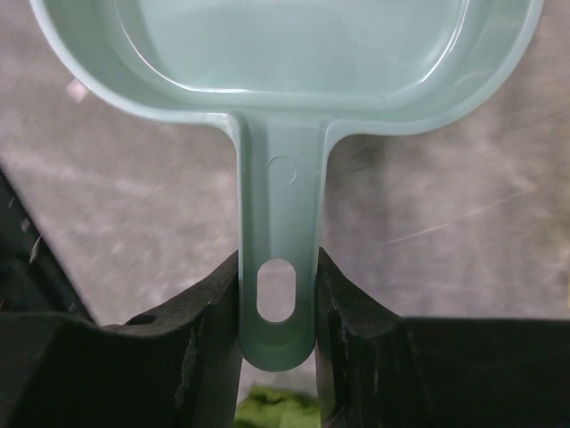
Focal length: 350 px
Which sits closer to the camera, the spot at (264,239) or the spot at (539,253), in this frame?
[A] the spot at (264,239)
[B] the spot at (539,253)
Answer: A
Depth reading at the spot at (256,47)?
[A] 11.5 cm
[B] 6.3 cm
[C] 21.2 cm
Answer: A
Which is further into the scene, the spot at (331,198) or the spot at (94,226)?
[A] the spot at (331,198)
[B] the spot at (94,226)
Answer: B
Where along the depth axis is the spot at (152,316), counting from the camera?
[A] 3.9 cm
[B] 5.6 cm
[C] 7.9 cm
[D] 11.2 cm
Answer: C
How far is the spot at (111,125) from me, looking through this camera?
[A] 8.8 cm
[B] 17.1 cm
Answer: B
